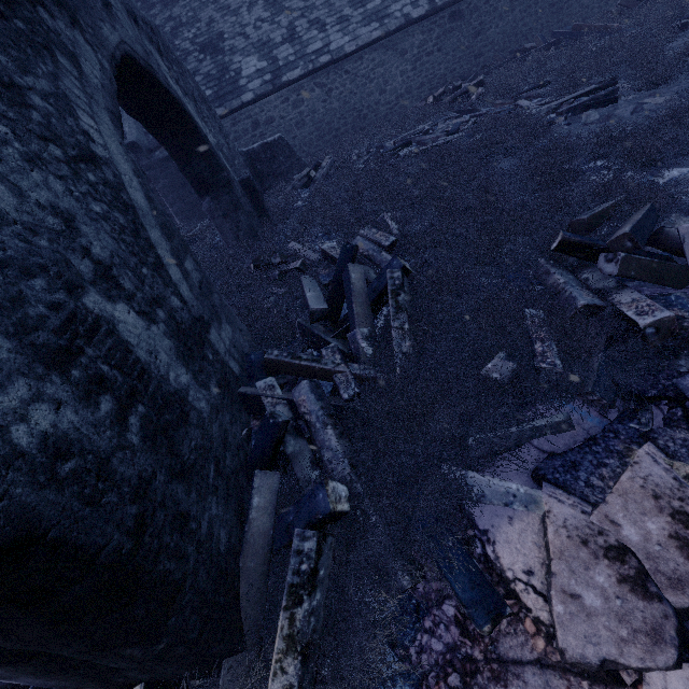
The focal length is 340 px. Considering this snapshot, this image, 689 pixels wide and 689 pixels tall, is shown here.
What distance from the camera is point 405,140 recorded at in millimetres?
10742

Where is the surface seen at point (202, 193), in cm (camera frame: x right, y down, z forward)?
(-310, -331, 754)

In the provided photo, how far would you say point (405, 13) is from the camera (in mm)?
12266

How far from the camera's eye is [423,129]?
1087 cm

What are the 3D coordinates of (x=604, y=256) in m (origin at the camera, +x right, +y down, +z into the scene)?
(2.13, -0.72, 2.82)

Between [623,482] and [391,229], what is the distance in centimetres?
459

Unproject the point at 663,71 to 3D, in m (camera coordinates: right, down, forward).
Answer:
(6.23, -5.33, 6.73)

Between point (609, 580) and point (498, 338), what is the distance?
181 centimetres

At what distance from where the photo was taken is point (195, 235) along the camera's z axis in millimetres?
10914

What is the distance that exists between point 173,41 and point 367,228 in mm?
13703

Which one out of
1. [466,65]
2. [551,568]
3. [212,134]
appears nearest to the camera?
[551,568]

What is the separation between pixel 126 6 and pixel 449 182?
5.63 meters

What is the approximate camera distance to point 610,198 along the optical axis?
13.4 feet

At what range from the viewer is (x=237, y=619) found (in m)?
1.99

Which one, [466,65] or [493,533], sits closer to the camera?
[493,533]

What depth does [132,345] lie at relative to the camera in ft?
6.86

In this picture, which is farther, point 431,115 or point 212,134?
point 431,115

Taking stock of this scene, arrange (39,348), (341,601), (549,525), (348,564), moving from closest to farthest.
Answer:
(39,348)
(549,525)
(341,601)
(348,564)

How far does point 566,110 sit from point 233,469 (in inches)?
362

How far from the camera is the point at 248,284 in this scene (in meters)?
5.93

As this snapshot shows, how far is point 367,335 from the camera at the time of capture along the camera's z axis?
3643 millimetres

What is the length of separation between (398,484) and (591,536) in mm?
1068

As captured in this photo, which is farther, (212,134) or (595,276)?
(212,134)
